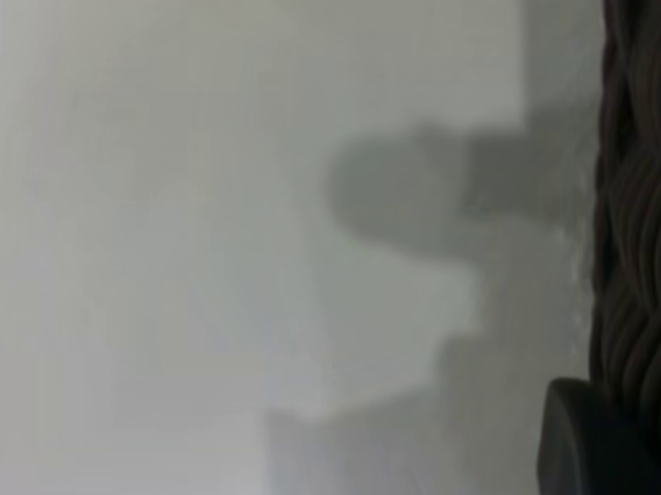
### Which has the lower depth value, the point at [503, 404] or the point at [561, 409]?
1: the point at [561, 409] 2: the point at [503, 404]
1

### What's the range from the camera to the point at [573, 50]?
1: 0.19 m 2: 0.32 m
1

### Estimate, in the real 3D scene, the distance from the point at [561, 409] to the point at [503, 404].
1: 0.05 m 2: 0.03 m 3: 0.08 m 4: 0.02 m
3

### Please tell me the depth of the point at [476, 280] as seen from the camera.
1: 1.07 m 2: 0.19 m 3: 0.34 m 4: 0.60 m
2

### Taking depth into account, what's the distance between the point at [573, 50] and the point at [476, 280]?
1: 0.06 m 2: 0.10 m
1

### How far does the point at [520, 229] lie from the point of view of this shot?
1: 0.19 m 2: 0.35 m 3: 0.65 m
1

